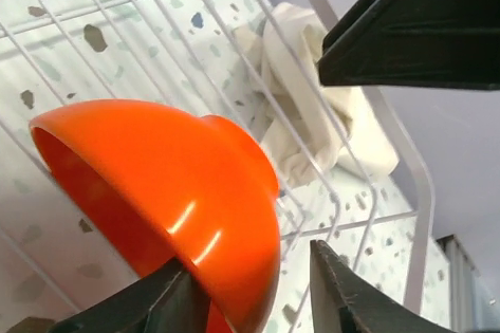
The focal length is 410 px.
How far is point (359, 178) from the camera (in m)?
0.475
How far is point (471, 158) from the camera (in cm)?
56.8
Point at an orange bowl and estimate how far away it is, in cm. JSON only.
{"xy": [173, 183], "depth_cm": 11.0}
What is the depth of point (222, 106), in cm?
32.6
